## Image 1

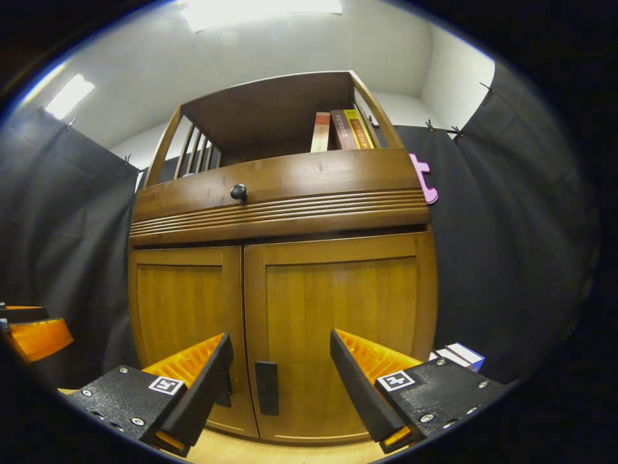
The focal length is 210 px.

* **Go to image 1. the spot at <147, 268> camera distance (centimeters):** 30.5
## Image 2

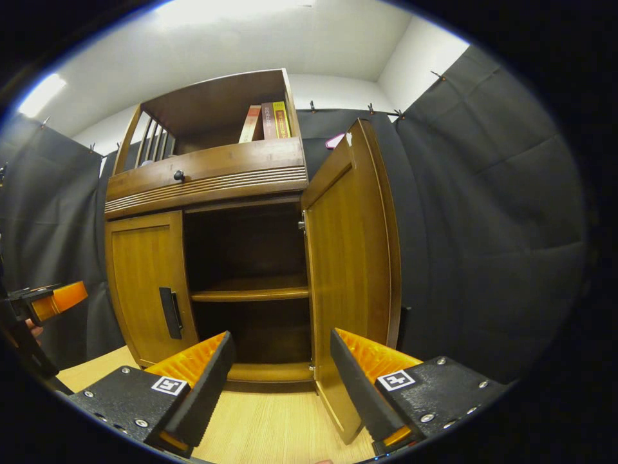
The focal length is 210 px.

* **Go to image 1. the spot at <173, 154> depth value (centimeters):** 106.3
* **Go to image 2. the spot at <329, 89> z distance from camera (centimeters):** 111.0
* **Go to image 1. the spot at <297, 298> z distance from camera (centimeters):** 27.4
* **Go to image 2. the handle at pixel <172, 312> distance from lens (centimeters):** 35.0
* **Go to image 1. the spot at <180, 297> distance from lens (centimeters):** 29.0
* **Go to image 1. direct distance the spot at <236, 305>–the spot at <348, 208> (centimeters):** 23.6
